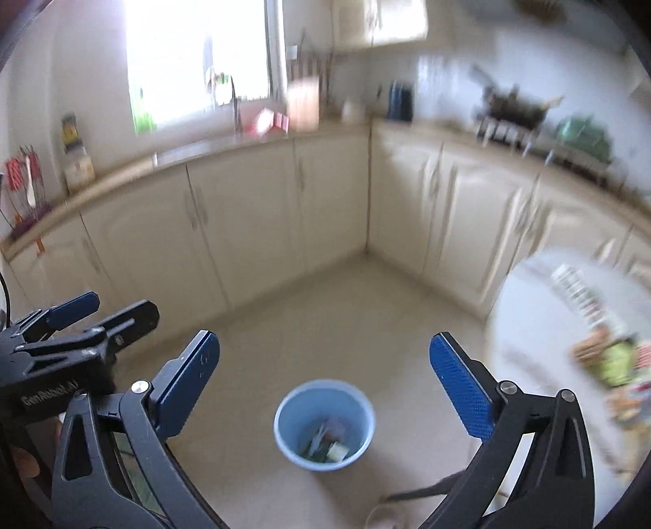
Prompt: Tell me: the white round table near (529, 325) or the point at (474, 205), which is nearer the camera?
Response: The white round table near (529, 325)

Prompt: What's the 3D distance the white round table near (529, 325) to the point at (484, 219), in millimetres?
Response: About 791 mm

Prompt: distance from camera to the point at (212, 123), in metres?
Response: About 1.128 m

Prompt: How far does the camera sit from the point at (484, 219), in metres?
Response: About 0.812 m

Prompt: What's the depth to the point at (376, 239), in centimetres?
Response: About 137.0 cm

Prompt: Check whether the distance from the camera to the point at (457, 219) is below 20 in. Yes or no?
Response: No

